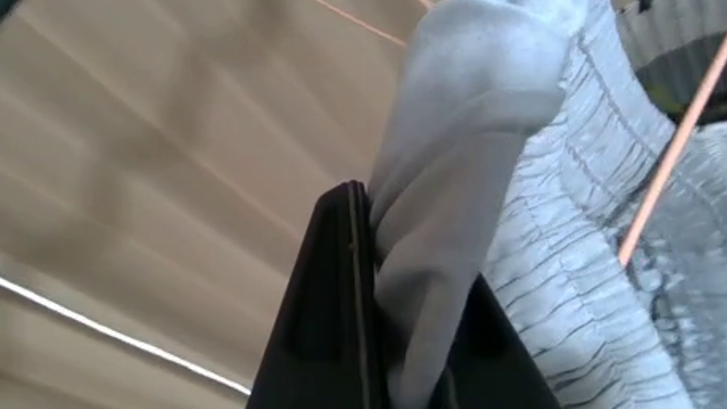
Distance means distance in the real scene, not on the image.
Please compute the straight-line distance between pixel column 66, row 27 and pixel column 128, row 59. 7.4 cm
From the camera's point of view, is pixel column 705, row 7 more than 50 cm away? Yes
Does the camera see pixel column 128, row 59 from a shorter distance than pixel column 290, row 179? Yes
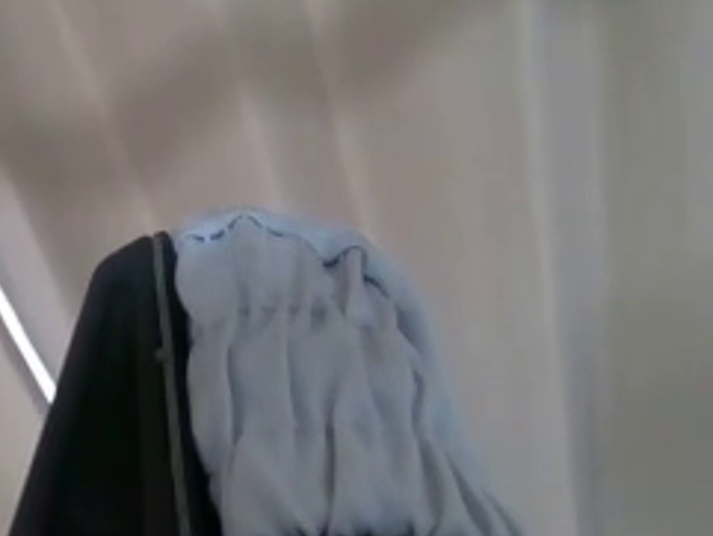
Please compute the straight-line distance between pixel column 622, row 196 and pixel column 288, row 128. 31.4 cm
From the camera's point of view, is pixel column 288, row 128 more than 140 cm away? No
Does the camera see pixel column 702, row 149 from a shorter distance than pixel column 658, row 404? Yes
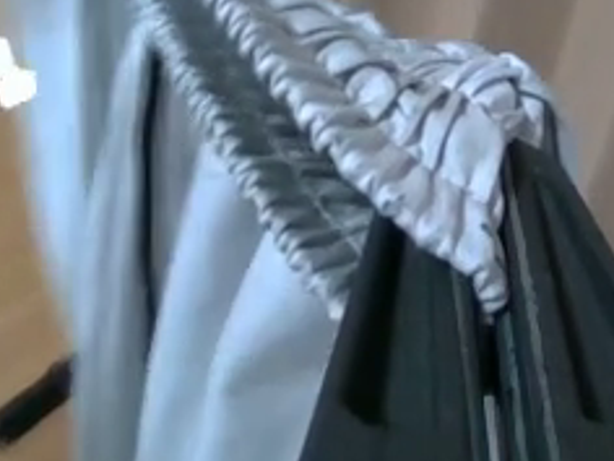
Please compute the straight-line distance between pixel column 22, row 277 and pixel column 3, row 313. 6.6 cm
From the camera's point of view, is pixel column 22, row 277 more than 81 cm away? Yes
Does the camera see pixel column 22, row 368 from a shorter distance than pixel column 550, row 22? No
